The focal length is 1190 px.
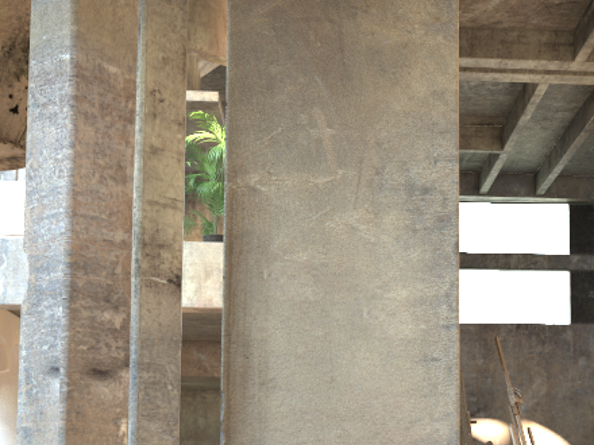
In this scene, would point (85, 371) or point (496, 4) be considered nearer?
point (85, 371)

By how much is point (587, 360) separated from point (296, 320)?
2477cm

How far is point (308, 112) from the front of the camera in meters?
5.72

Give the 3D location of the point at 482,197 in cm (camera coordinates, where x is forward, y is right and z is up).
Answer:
(2973, 464, 63)

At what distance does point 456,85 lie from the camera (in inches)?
226

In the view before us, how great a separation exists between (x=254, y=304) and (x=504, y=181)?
2483cm

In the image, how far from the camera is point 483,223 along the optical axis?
58250 millimetres

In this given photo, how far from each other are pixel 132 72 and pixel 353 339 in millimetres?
1506

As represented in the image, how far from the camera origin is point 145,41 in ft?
22.8

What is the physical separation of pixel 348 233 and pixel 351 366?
621 mm

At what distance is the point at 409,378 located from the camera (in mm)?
5425

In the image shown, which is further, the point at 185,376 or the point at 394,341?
the point at 185,376

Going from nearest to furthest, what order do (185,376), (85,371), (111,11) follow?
1. (85,371)
2. (111,11)
3. (185,376)

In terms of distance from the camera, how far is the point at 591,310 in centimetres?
2927

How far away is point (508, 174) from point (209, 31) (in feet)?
60.6

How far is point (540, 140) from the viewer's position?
1064 inches

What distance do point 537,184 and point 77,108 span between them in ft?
82.9

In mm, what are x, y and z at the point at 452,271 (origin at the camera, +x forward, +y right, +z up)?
(5534, 728, -228)

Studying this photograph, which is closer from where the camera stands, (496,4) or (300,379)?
(300,379)

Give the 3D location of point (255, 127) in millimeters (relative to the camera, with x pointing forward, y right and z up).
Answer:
(5699, -184, 435)

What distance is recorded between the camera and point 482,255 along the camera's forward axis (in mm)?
29627

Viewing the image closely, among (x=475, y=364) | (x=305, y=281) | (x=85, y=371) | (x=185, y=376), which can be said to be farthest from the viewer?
(x=475, y=364)

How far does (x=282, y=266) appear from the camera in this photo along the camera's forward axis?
5551 millimetres
